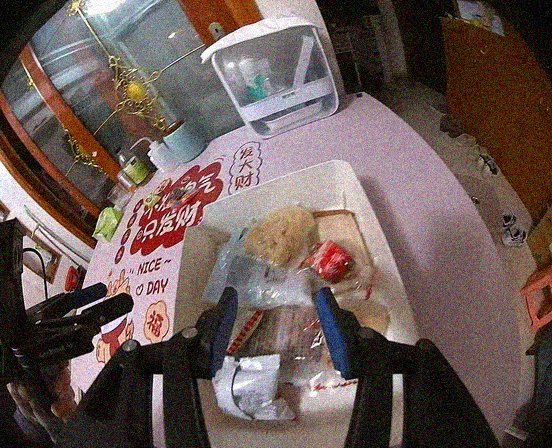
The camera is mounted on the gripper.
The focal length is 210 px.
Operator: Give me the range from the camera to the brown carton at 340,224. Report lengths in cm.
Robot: 27.8 cm
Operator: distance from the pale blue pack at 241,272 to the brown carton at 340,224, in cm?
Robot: 14.5 cm
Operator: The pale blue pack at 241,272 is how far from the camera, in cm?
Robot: 24.6 cm
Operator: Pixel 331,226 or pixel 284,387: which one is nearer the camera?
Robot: Pixel 284,387
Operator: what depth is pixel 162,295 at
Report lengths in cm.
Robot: 36.2 cm
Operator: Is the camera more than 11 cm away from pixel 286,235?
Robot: Yes
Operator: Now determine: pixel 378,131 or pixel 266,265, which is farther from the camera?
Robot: Pixel 378,131
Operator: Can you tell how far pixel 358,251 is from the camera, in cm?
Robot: 23.7 cm
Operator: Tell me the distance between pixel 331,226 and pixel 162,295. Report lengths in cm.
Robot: 33.7 cm
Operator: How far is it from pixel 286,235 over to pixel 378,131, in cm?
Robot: 35.3 cm
